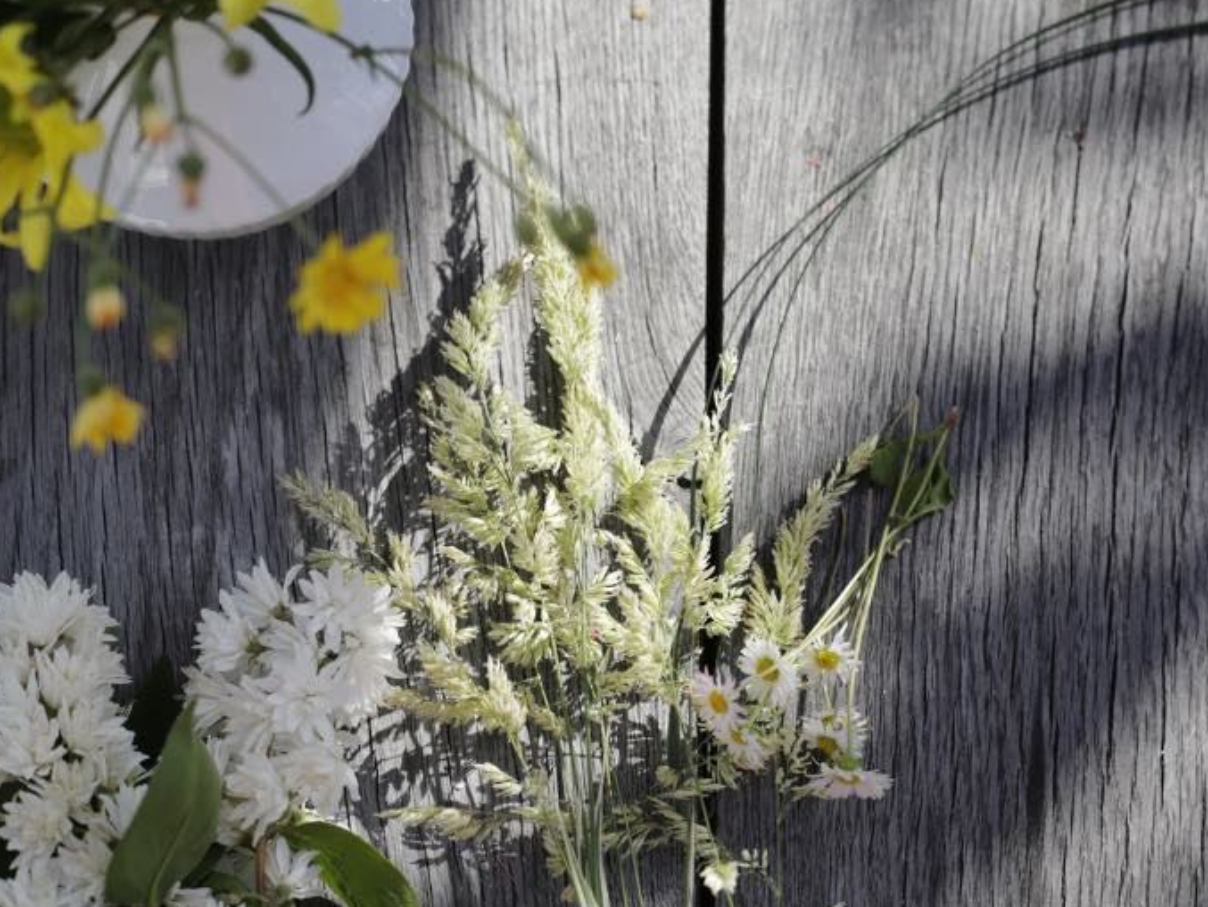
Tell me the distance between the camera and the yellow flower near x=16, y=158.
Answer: 60.9 cm
